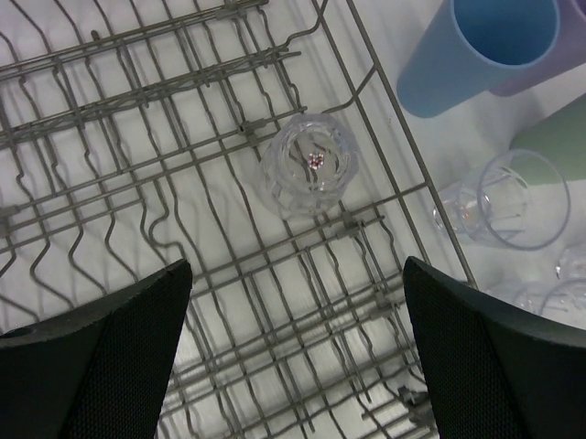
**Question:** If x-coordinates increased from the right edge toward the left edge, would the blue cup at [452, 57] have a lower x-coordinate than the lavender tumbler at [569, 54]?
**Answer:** no

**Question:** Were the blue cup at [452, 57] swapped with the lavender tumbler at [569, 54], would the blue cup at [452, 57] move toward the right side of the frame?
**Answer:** yes

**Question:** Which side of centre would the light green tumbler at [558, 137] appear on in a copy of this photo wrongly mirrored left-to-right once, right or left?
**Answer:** left

